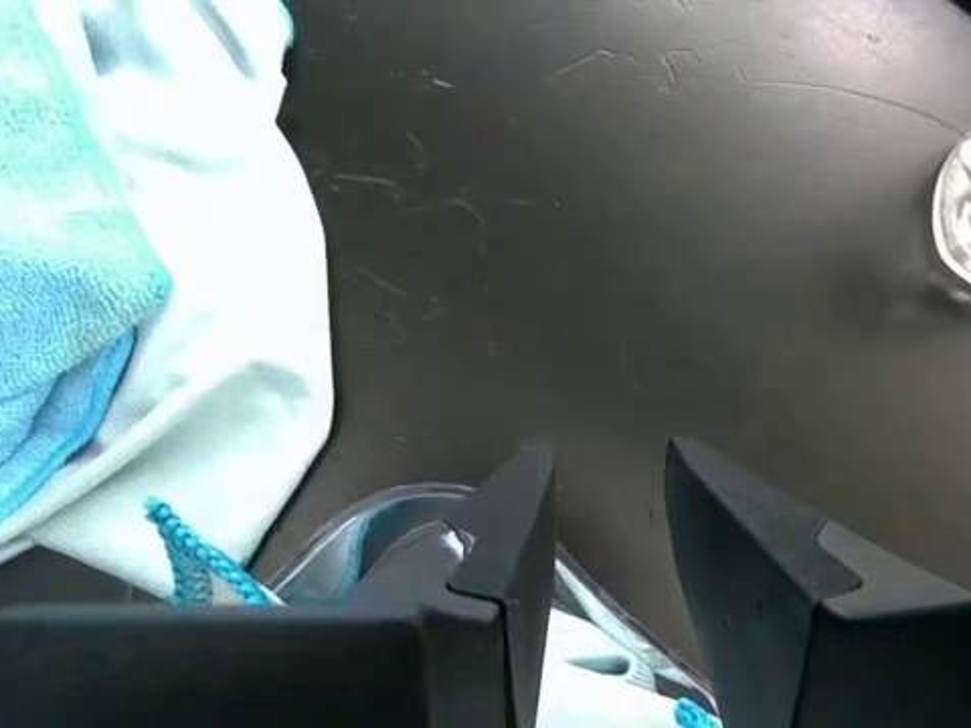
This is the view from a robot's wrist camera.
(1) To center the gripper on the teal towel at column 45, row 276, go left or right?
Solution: Left.
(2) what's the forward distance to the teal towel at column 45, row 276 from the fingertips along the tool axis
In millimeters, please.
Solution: 81 millimeters.
